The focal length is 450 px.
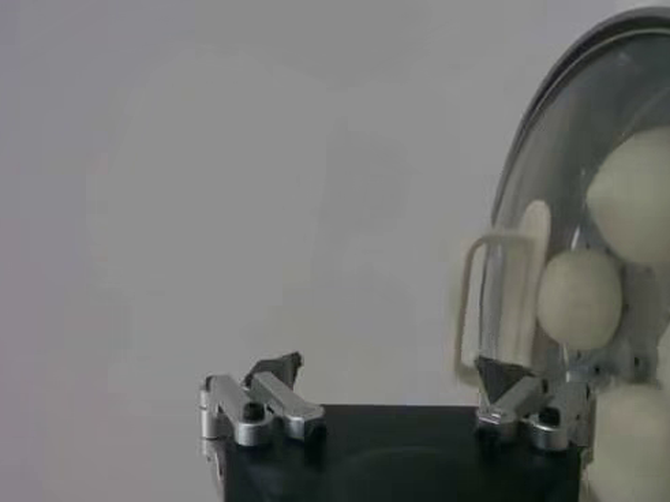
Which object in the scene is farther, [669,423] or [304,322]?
[304,322]

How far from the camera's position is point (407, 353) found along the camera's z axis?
54.4 cm

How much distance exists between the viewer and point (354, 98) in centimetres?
51.3

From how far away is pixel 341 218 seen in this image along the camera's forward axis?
523 millimetres

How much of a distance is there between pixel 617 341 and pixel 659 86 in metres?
0.16

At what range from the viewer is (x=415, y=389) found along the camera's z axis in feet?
1.80

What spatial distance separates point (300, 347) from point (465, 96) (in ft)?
1.16

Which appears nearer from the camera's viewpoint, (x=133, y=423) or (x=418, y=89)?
(x=418, y=89)

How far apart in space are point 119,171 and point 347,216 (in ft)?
0.86

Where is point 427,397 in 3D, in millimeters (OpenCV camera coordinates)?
(116, 183, 550)

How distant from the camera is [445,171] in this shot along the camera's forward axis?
1.698 feet

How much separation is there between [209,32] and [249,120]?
10.5cm

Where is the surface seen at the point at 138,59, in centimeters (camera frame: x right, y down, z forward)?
(-21.7, -21.3, 51.6)

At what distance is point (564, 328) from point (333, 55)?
381 millimetres

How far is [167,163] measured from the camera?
1.715 feet

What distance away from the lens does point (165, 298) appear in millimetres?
536

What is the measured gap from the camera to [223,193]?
0.52 metres

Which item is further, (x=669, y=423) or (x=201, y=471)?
(x=201, y=471)

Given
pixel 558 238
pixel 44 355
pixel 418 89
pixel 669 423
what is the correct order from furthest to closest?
pixel 44 355
pixel 418 89
pixel 558 238
pixel 669 423

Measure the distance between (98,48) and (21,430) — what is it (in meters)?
0.45

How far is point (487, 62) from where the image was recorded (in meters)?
0.51

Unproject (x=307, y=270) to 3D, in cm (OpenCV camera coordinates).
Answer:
(-3.0, 2.3, 52.9)

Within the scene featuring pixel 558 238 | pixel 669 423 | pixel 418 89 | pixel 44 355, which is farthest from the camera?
pixel 44 355
